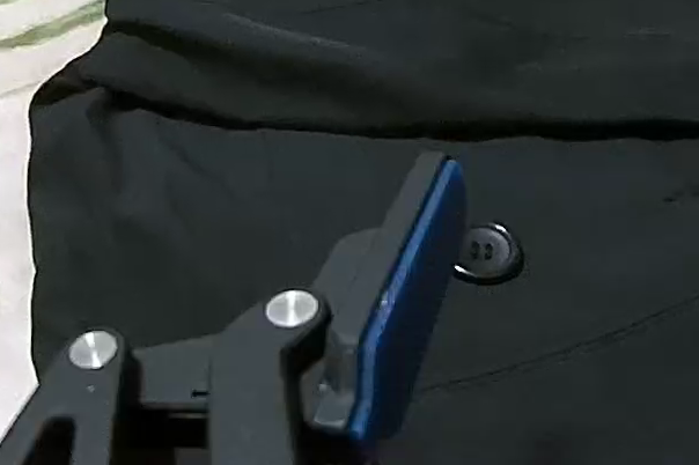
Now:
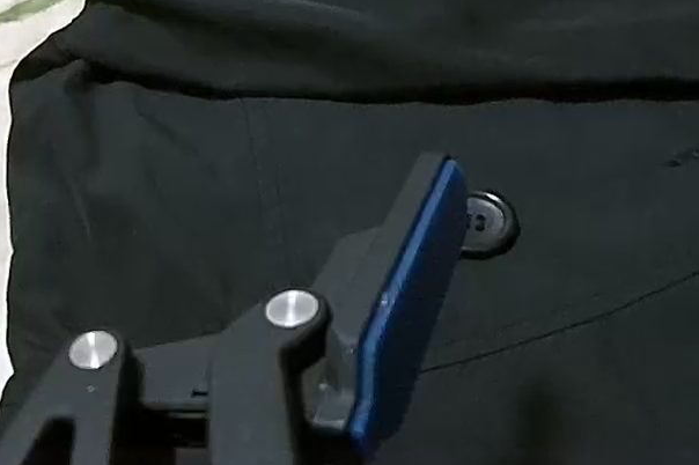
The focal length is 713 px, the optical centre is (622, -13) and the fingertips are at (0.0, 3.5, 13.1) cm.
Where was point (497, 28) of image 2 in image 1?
[503, 69]
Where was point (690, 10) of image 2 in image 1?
[685, 55]
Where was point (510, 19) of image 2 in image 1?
[516, 60]
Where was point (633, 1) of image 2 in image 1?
[631, 45]
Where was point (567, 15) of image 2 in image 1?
[569, 58]
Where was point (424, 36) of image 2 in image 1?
[434, 75]
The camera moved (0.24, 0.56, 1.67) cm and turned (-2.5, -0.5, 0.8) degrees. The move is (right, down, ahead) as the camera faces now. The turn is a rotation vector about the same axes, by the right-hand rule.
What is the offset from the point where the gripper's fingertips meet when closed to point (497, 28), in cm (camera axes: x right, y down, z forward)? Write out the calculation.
In image 1: (503, 69)
Lens distortion: small
Corrected for the turn = (503, 69) rotated by (2.5, 0.5, -0.8) degrees = (511, 39)
Disparity in x = 511 − 497 = 14 px
Pixels from centre = 511 − 622 = -111 px
Depth = (focal length × move right − pixels from centre × move ahead) / disparity = (713 × 0.24 − (-111) × 1.67) / 14 = (171.12 − (-185.37)) / 14 = 356.49 / 14 = 25.5 cm
Right of the camera = (x − centre x) × depth / focal length = (497 − 622) × 25.5 / 713 = -4.5 cm
Down from the camera = (y − centre y) × depth / focal length = (28 − (-13)) × 25.5 / 713 = 1.5 cm
Offset = (right, down, depth) − fingertips = (-4.5, 1.5, 25.5) − (0.0, 3.5, 13.1) = (-4.5, -2.0, 12.4) cm
Between the fingers? no
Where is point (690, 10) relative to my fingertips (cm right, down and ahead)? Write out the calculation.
In image 1: (685, 55)
Lens distortion: small
Corrected for the turn = (685, 55) rotated by (2.5, 0.5, -0.8) degrees = (692, 23)
Disparity in y = 23 − 10 = 13 px
Pixels from centre = 23 − (-13) = 36 px
Depth = (focal length × move down − pixels from centre × move ahead) / disparity = (713 × 0.56 − 36 × 1.67) / 13 = (399.28 − 60.12) / 13 = 339.16 / 13 = 26.1 cm
Right of the camera = (x − centre x) × depth / focal length = (690 − 622) × 26.1 / 713 = 2.5 cm
Down from the camera = (y − centre y) × depth / focal length = (10 − (-13)) × 26.1 / 713 = 0.8 cm
Offset = (right, down, depth) − fingertips = (2.5, 0.8, 26.1) − (0.0, 3.5, 13.1) = (2.5, -2.7, 13.0) cm
Between the fingers? no
